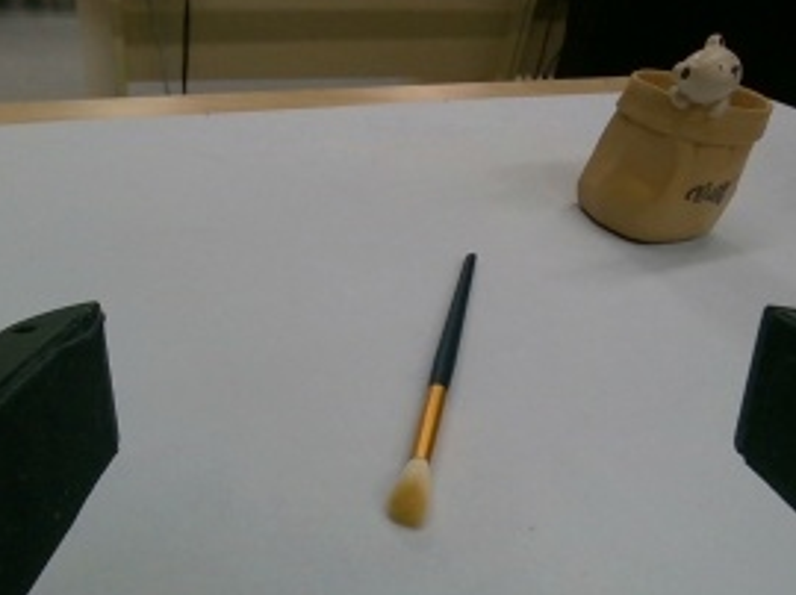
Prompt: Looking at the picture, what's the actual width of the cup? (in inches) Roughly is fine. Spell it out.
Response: three inches

